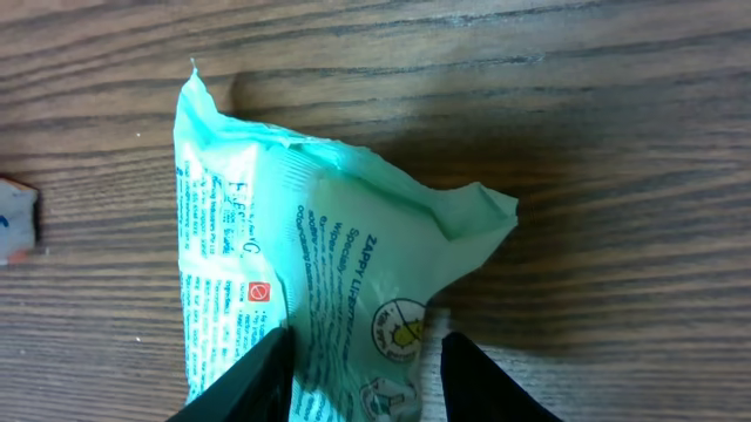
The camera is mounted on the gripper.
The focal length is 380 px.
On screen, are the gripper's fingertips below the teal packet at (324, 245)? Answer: Yes.
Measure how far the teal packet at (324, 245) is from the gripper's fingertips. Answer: 3.5 cm in a straight line.
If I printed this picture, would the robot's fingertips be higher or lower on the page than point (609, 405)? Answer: The robot's fingertips are higher in the picture.
